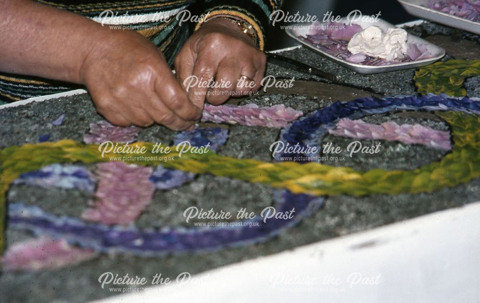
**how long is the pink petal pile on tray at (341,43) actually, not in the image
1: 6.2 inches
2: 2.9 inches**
1

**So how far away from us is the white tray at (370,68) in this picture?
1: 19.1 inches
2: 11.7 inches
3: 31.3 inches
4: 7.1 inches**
3

